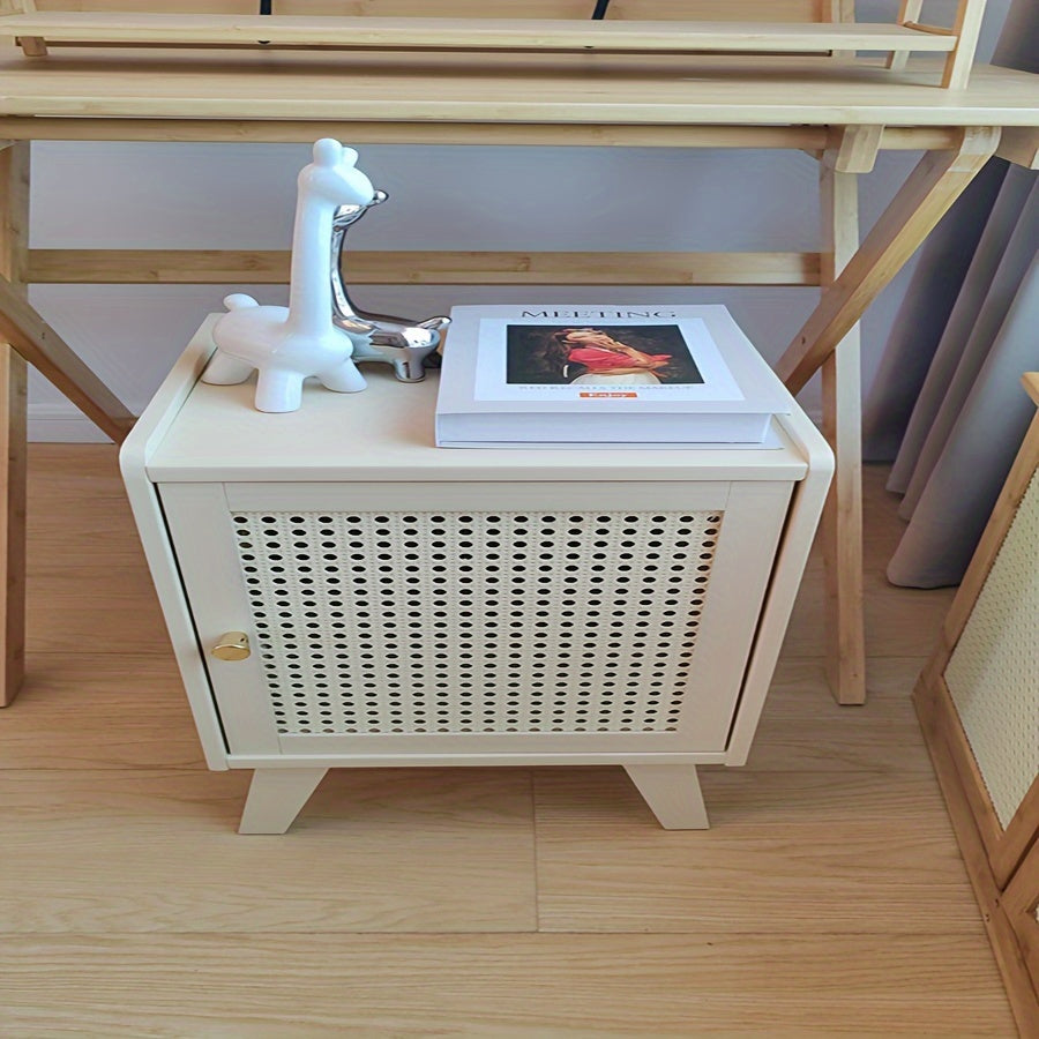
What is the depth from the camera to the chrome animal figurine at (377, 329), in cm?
88.9
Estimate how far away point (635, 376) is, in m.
0.805
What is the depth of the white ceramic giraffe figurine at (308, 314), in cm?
83.4
